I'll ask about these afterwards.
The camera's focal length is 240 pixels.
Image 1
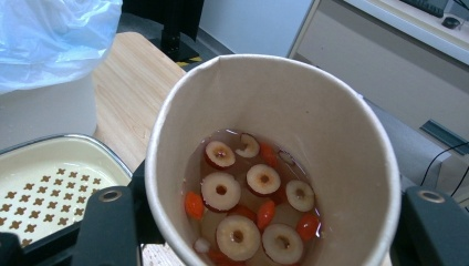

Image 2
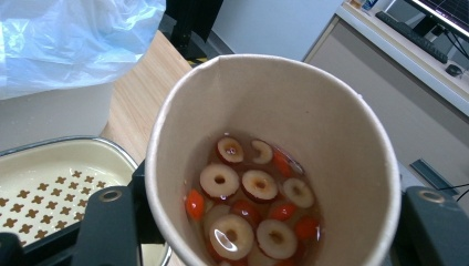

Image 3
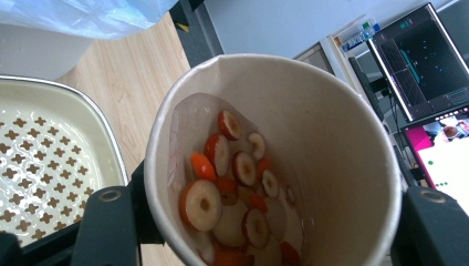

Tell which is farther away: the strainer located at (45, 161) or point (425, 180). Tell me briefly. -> Point (425, 180) is the farther one.
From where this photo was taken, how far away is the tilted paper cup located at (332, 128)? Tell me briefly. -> Approximately 0.3 ft.
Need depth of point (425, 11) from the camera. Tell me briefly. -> Approximately 4.5 ft.
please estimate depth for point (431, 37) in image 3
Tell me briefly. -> Depth: 4.4 ft.
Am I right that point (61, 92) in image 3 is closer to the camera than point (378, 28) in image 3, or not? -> Yes.
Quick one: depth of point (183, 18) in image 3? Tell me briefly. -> Roughly 5.3 ft from the viewpoint.
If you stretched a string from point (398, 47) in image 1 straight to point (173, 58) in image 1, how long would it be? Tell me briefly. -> About 4.2 ft apart.
